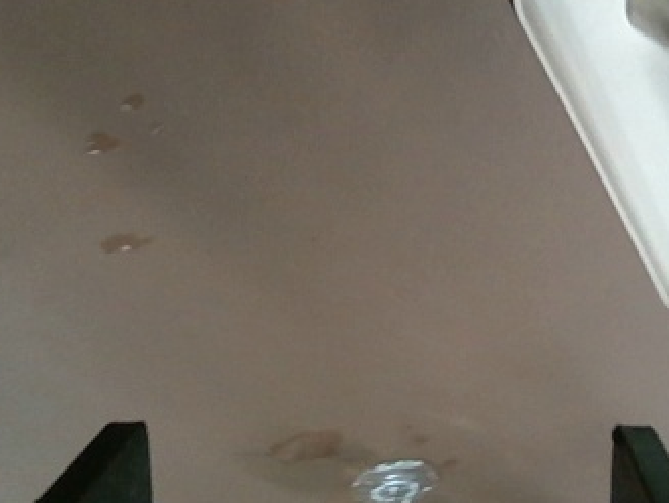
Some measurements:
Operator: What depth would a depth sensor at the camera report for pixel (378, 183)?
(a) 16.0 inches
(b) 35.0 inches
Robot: a
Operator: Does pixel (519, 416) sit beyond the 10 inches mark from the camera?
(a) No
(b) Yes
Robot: b
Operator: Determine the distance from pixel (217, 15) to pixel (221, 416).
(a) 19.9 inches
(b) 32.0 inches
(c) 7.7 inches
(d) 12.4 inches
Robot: d
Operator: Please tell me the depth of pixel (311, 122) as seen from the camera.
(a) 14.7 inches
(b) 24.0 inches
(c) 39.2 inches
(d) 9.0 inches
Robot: a
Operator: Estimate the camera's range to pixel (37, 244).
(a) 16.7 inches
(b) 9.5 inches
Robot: a
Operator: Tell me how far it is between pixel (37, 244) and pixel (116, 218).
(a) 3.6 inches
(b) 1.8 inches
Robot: b
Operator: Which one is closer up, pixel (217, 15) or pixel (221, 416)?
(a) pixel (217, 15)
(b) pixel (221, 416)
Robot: a
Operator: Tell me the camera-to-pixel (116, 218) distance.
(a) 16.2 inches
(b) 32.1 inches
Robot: a
